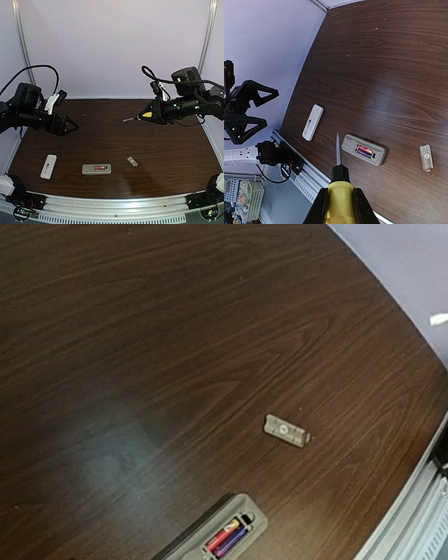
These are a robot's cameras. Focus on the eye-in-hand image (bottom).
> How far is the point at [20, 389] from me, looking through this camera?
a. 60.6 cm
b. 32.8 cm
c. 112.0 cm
b
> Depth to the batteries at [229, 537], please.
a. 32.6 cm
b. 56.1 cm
a
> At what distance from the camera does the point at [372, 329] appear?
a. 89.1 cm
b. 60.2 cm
b
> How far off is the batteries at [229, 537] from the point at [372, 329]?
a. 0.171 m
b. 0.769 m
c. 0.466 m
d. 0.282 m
c
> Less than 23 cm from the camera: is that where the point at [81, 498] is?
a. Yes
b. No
b
